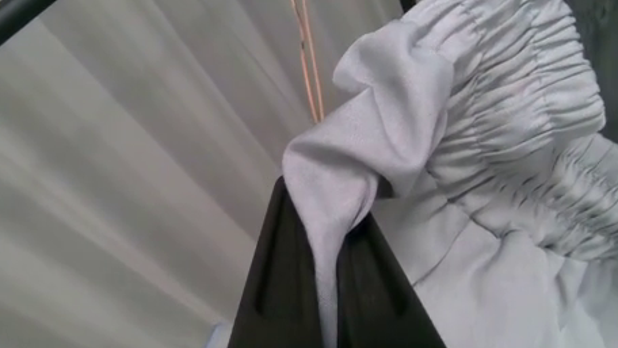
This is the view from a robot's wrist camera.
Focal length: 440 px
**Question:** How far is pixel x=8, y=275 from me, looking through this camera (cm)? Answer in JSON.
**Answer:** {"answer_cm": 95.5}

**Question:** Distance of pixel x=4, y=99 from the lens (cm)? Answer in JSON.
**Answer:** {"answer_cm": 84.5}

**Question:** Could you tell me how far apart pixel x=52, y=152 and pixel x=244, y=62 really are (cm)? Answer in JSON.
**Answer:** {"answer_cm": 54.3}

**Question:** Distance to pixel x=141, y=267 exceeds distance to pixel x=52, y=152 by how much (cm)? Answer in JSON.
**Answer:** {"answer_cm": 23.5}

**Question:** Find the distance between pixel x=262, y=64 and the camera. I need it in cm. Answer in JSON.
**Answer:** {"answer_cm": 124.5}

